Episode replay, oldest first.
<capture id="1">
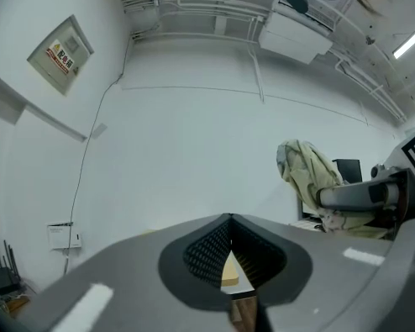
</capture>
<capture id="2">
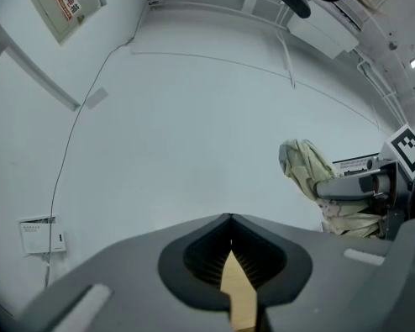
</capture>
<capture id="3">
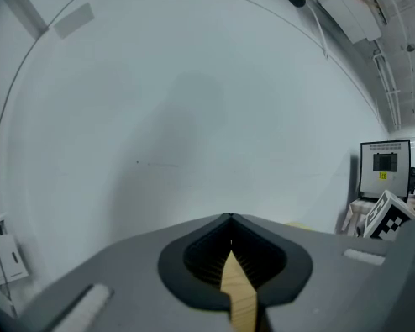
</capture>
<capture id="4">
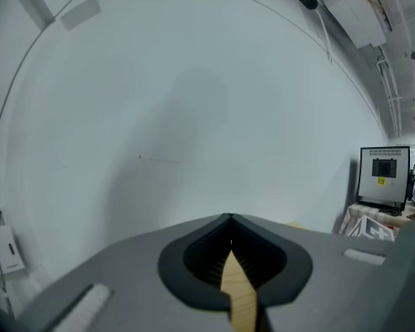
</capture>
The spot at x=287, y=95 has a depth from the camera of 48.3 centimeters.
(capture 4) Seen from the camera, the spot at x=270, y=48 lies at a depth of 44.5 centimeters.
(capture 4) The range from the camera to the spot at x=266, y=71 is 45.2 centimeters.
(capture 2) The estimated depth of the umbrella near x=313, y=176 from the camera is 16.0 centimeters.
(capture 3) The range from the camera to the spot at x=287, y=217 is 52.6 centimeters.
